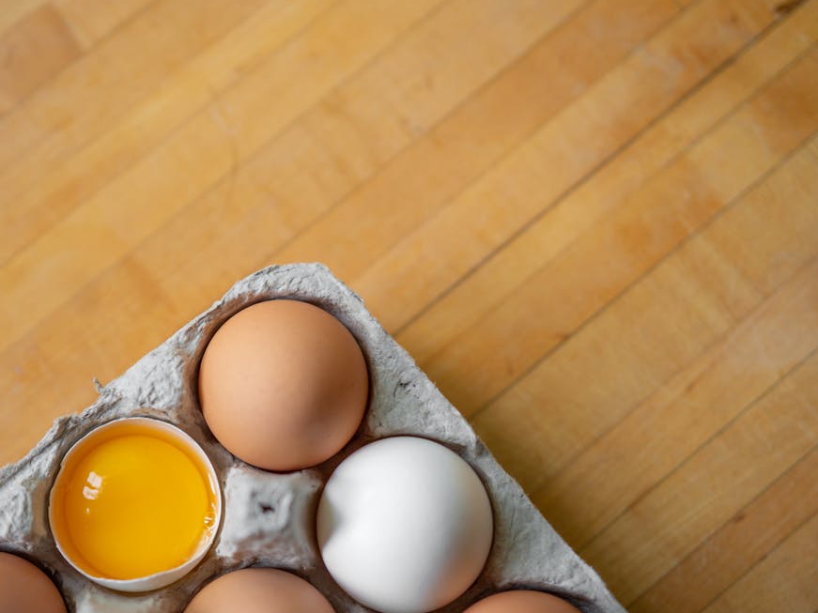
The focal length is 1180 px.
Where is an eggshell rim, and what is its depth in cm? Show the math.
Position in the image: (203, 542)
Opposite edges: (120, 592), (163, 420)
Size in the image = sqrt((163 - 120)^2 + (592 - 420)^2) = 177 px
Actual size: about 4.5 cm
Depth = focal length * actual size / size in the image = 1180 * 4.5 / 177 = 30.0 cm
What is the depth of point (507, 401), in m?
0.38
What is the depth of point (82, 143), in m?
0.40
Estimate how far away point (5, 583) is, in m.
0.29
